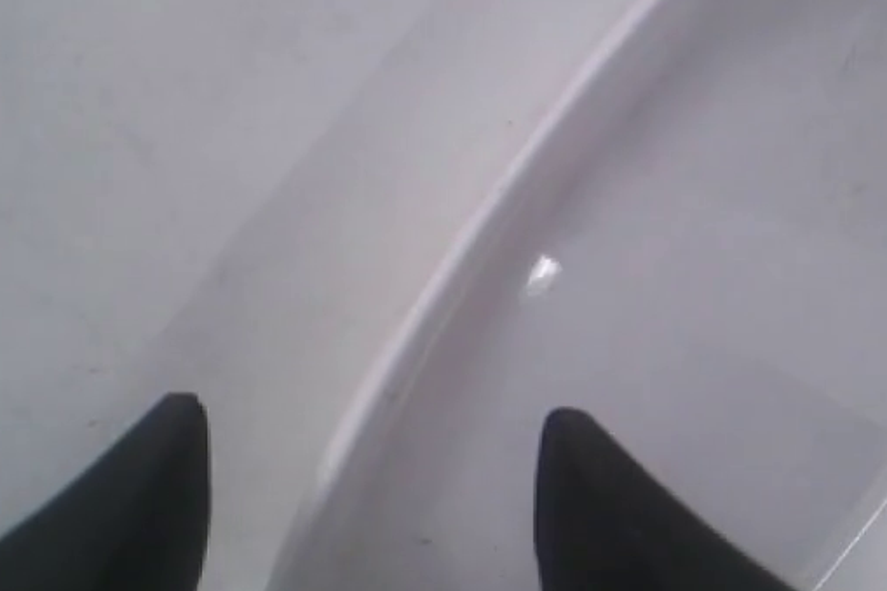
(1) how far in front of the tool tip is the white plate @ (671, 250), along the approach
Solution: Roughly 9.5 centimetres
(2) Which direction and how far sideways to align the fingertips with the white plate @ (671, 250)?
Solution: Right 6.9 centimetres
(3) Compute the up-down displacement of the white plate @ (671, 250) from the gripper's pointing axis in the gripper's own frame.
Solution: Up 0.6 centimetres
